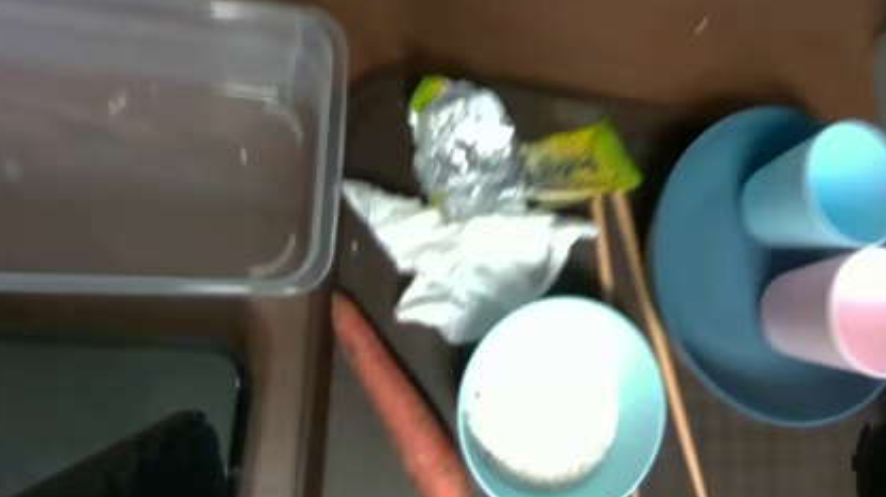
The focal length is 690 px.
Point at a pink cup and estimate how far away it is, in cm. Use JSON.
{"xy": [846, 306], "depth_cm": 40.8}
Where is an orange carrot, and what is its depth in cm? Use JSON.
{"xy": [432, 461], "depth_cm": 36.4}
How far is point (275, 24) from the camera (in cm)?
32.6
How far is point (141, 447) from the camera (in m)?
0.083
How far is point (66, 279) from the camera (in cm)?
32.9
